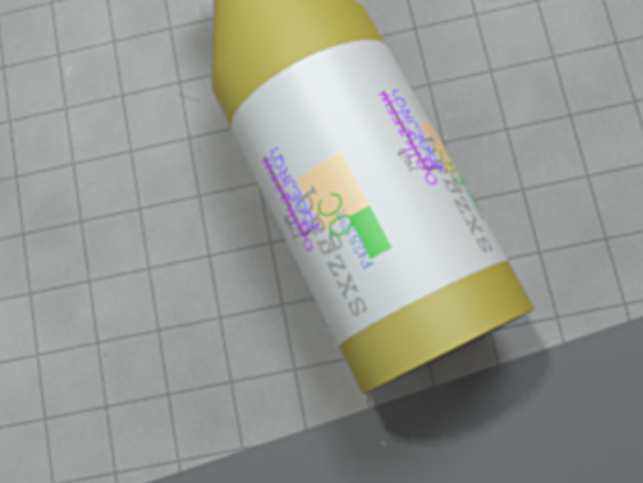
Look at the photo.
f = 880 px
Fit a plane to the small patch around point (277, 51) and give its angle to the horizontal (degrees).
about 11 degrees
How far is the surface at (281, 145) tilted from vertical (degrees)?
about 53 degrees
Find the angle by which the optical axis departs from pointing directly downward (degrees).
about 11 degrees
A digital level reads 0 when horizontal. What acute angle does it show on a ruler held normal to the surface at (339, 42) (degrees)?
about 63 degrees
